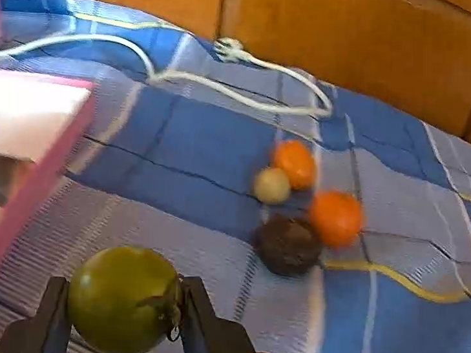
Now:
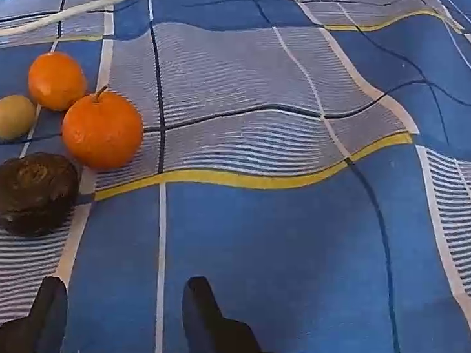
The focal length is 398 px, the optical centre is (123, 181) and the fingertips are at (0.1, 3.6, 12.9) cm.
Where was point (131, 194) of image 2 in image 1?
[351, 271]
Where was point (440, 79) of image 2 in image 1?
out of view
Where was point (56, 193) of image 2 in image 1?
[314, 254]
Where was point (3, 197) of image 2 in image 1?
[280, 242]
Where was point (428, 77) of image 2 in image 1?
out of view
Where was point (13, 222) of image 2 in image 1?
[286, 264]
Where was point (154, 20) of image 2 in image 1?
[353, 143]
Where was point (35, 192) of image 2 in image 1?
[303, 248]
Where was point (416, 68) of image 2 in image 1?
out of view
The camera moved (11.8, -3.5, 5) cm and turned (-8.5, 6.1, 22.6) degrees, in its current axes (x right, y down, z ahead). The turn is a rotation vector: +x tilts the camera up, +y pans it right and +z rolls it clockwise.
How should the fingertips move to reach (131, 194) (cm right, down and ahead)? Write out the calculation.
Match in image 1: (351, 271)
Lens distortion: too large to triangulate
Depth by eye ≈ 17.8 cm
Right of the camera = (x − centre x) × depth ÷ focal length = (131 − 123) × 17.8 ÷ 398 = 0.4 cm
Down from the camera = (y − centre y) × depth ÷ focal length = (194 − 181) × 17.8 ÷ 398 = 0.6 cm
Offset = (right, down, depth) − fingertips = (0.4, 0.6, 17.8) − (0.1, 3.6, 12.9) = (0.3, -3.0, 4.9) cm
Between the fingers? no
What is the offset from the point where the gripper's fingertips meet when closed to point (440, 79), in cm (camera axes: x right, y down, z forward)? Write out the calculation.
Match in image 1: out of view, so can't triangulate
Depth by eye ≈ 19.7 cm
Right of the camera ≈ 21.3 cm
Down from the camera ≈ -6.9 cm
Offset = (right, down, depth) − fingertips = (21.3, -6.9, 19.7) − (0.1, 3.6, 12.9) = (21.2, -10.5, 6.8) cm
Between the fingers? no
